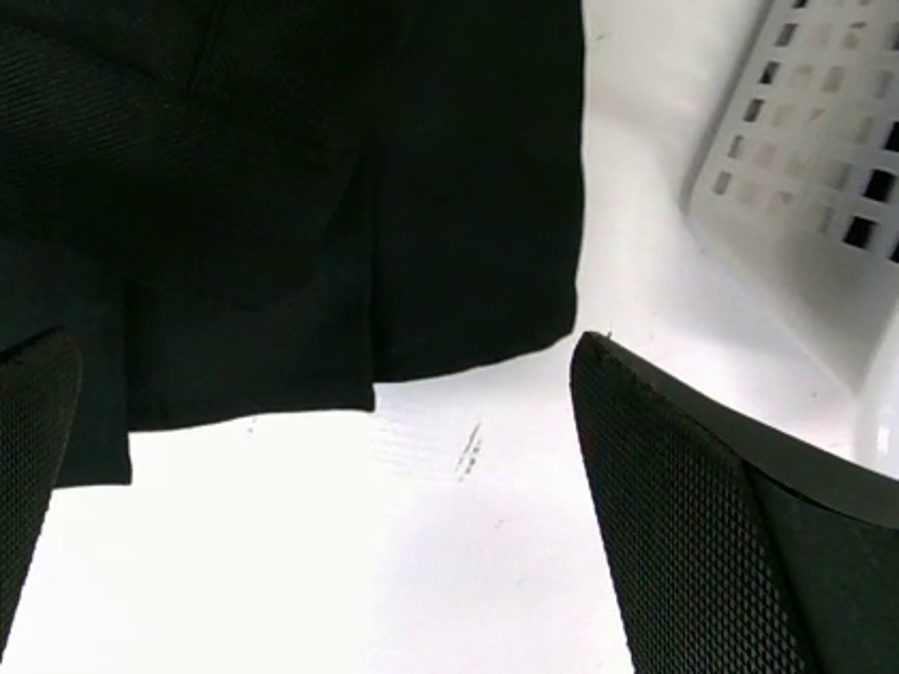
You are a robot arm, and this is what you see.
Operator: Operator check: the fabric @ (176, 37) left or right of TCP?
Robot: Left
Operator: The basket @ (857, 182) — left of the gripper or not?
Robot: Nope
Operator: Tell me how much farther the gripper must advance to line up with the fabric @ (176, 37).
Robot: 3.9 cm
Operator: If the gripper moves 3 cm in the direction it points, is it still short of the basket, or not?
Robot: Yep
